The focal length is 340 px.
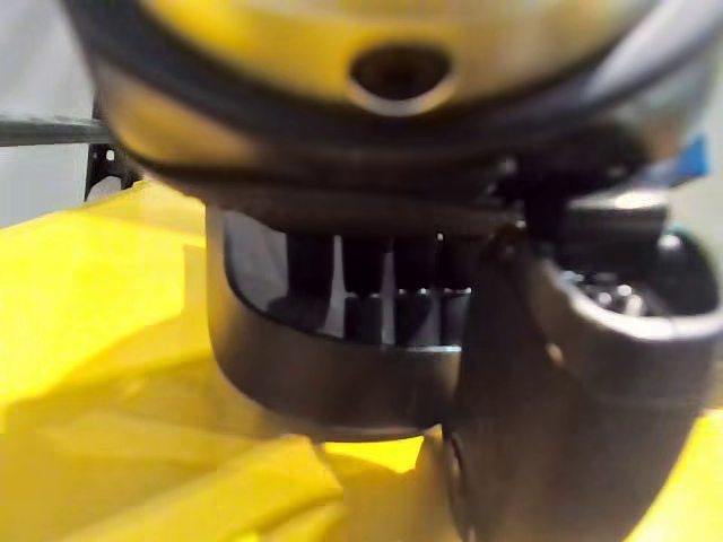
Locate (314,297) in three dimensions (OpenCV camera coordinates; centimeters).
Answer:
(-1.6, 0.2, 8.8)

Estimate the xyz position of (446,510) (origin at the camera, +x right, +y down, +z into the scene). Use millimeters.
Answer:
(23, 71, 109)

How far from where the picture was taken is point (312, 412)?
9.4 centimetres

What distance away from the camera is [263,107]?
0.044 m

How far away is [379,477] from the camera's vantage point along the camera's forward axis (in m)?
0.119

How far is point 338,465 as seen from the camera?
12.0 cm

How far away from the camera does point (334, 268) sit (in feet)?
0.284

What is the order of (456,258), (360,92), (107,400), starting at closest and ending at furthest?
(360,92) < (456,258) < (107,400)

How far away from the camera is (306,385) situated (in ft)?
0.297

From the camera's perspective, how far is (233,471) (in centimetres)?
11.6

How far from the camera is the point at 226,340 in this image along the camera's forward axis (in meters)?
0.097

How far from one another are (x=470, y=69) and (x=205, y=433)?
0.457 ft

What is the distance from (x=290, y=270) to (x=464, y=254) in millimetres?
45

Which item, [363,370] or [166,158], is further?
[363,370]

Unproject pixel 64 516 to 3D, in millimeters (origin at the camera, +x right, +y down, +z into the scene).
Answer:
(-93, 68, 100)

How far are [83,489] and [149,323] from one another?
0.236 ft

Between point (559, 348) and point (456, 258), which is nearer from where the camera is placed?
point (559, 348)

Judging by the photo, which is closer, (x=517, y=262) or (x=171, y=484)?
(x=517, y=262)

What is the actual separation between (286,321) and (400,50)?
0.209ft

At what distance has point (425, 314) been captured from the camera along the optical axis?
83 mm

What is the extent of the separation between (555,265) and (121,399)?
0.157 meters

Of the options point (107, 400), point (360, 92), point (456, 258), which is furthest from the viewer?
point (107, 400)

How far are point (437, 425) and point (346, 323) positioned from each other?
1.51 inches
